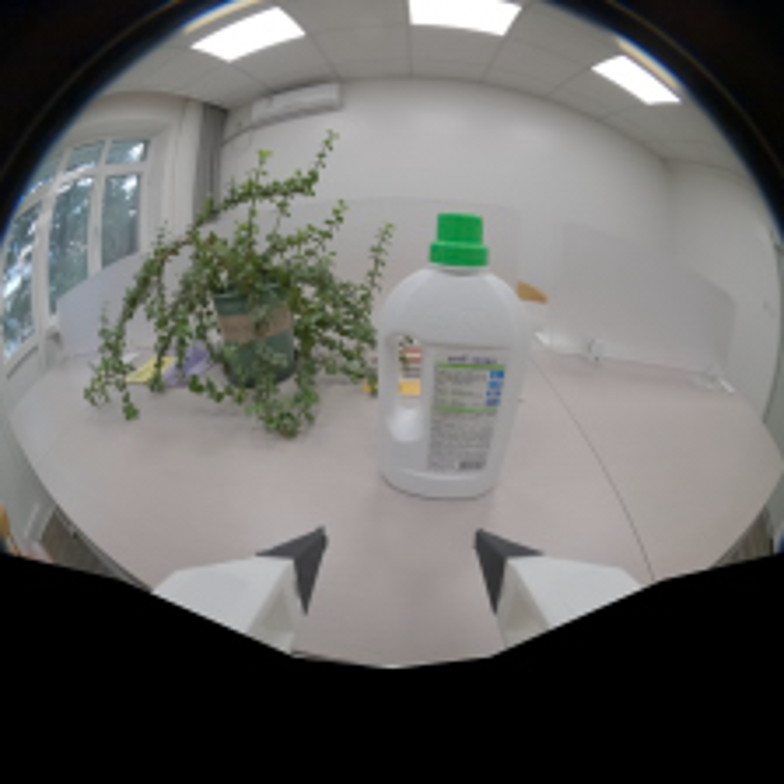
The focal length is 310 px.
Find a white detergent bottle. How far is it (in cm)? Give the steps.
Location: (449, 442)
Edges: (379, 355), (526, 355)
Size in pixels = 526 - 379 = 147 px
Real size ~ 11.9 cm
Depth = focal length * real size / size in pixels = 310 * 11.9 / 147 = 25.1 cm
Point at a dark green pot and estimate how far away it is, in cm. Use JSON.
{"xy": [232, 313], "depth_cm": 41.9}
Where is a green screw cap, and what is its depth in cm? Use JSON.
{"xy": [460, 243], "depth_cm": 18.9}
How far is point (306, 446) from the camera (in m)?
0.370
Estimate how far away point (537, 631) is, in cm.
6.2
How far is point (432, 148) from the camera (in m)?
1.677
